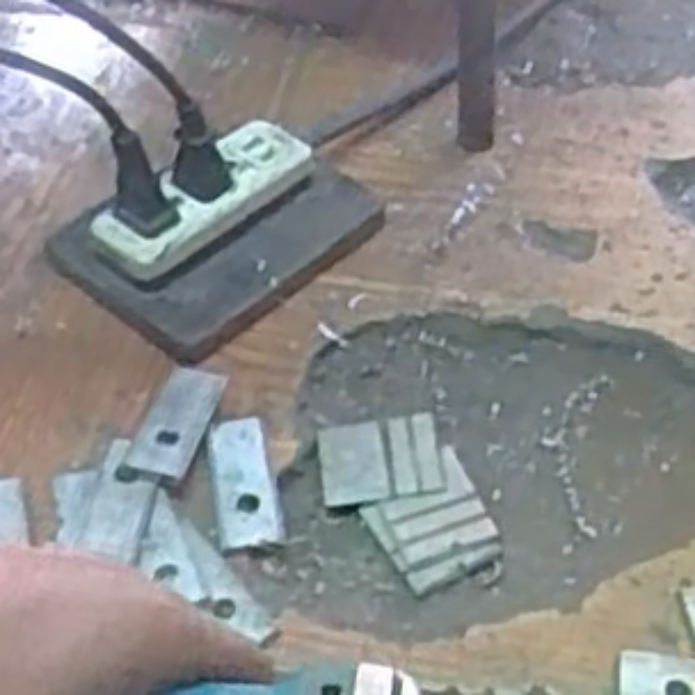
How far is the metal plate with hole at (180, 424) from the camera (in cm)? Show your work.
Edge pixels: (200, 369), (149, 477)
Real span ~ 5.0 cm
Apparent span = sqrt((200 - 149)**2 + (477 - 369)**2) = 119 px
Focal length ~ 1340 px
Depth = focal length * real span / apparent span = 1340 * 5.0 / 119 = 56.3 cm
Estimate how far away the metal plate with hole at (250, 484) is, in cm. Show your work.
Edge pixels: (236, 418), (255, 549)
Real span ~ 5.4 cm
Apparent span = sqrt((255 - 236)**2 + (549 - 418)**2) = 132 px
Depth = focal length * real span / apparent span = 1340 * 5.4 / 132 = 54.8 cm
